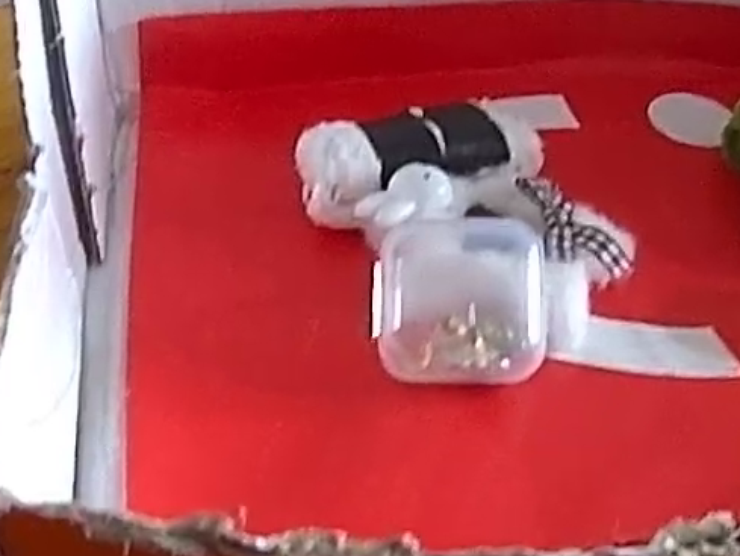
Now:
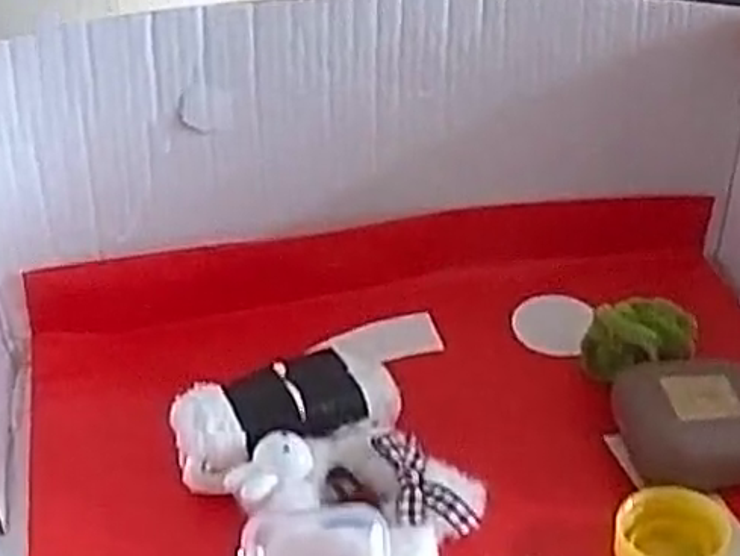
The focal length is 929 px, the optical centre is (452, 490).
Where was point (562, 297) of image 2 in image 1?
[697, 97]
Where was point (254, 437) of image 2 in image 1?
[391, 167]
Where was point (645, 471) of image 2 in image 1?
out of view
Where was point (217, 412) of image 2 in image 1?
[350, 142]
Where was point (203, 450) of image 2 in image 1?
[334, 177]
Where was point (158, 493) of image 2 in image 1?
[276, 228]
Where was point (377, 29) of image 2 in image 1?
out of view
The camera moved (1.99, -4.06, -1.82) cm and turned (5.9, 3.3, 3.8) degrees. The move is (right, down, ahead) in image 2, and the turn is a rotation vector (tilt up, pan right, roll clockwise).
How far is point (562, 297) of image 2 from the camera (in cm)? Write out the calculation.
In image 1: (697, 97)
Lens distortion: too large to triangulate
Estimated depth ≈ 33.0 cm
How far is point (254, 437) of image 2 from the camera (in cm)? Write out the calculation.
In image 1: (391, 167)
Lens distortion: too large to triangulate
Estimated depth ≈ 24.3 cm
